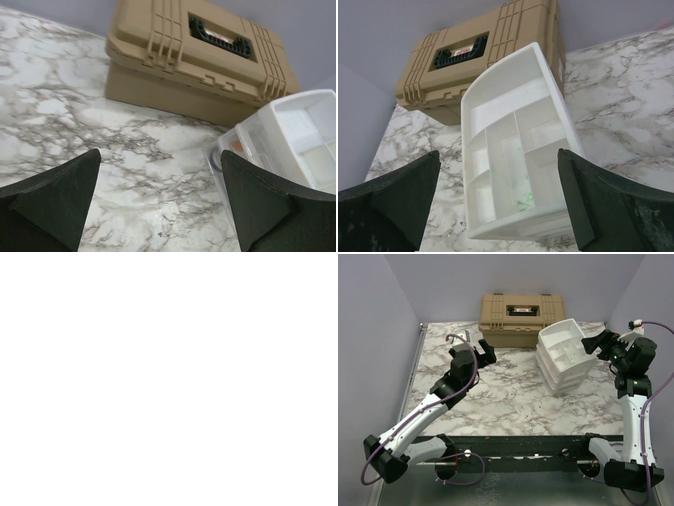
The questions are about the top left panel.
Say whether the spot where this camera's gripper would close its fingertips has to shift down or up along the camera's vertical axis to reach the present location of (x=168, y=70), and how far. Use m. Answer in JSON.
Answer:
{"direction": "up", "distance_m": 0.123}

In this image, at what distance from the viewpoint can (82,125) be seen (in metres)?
0.45

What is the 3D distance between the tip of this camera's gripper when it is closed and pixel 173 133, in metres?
0.39

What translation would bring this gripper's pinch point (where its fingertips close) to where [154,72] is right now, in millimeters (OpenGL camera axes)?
(-21, 122, -230)

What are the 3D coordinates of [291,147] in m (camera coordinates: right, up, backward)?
(0.202, -0.031, -0.339)

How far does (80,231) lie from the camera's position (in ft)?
0.39

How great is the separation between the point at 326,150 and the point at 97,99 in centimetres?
47.2

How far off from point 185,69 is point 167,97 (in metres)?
0.12

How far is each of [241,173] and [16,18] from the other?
63.7 cm

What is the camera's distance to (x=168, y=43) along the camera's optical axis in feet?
1.15

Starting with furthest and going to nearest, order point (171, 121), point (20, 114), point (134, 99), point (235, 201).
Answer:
point (171, 121), point (134, 99), point (20, 114), point (235, 201)

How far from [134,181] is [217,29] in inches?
14.90

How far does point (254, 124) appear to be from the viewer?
1.317ft

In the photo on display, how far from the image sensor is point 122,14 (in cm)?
33.6

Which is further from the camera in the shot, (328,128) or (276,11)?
(276,11)

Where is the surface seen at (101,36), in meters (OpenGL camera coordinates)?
(-0.197, 0.266, -0.586)

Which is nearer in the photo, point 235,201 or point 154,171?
point 235,201

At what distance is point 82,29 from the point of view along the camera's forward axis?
0.57 meters

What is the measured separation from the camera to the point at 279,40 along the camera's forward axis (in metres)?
0.55

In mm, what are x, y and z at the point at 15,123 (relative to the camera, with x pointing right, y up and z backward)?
(-297, 10, -392)

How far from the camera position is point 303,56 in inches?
26.00

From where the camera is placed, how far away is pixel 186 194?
47.3 cm

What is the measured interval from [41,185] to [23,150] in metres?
0.37

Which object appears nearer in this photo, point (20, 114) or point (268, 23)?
point (20, 114)

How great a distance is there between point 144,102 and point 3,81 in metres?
0.29

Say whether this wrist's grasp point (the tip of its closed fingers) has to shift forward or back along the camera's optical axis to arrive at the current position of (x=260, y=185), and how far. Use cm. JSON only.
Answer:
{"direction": "back", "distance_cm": 6.2}

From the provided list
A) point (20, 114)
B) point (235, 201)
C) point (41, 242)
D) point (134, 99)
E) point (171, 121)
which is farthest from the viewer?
point (171, 121)
